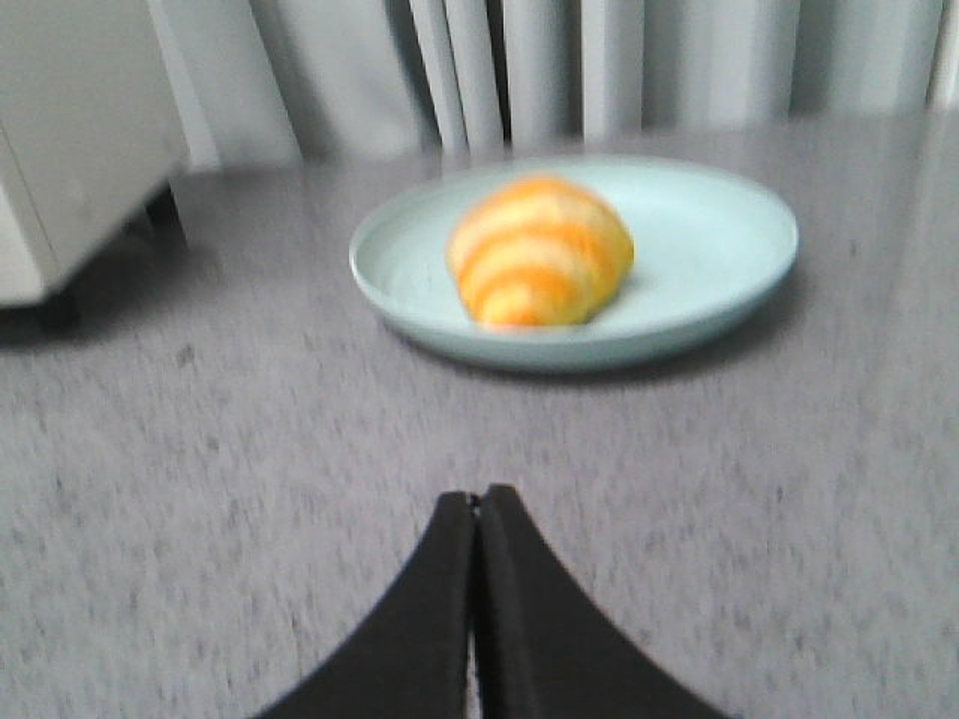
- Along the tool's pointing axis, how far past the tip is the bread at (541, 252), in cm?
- Something like 18.7 centimeters.
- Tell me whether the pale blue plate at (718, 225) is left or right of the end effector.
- Looks like right.
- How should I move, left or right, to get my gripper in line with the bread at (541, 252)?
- Looks like right.
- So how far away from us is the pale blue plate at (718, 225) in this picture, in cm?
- It's 36.6 centimeters away.
